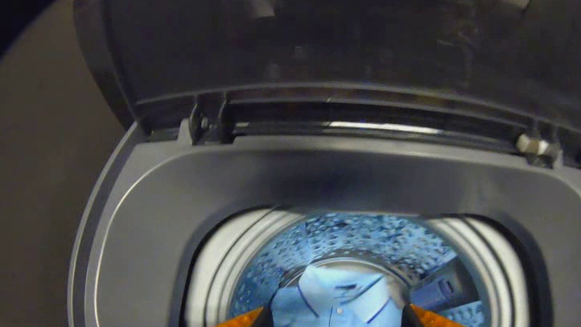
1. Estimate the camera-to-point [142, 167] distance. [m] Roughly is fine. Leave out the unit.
0.16
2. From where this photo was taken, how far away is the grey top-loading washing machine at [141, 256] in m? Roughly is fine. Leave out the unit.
0.15
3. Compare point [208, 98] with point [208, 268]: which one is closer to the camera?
point [208, 98]
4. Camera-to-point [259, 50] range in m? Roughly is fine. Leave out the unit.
0.14
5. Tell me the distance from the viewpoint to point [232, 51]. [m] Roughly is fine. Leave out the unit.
0.14
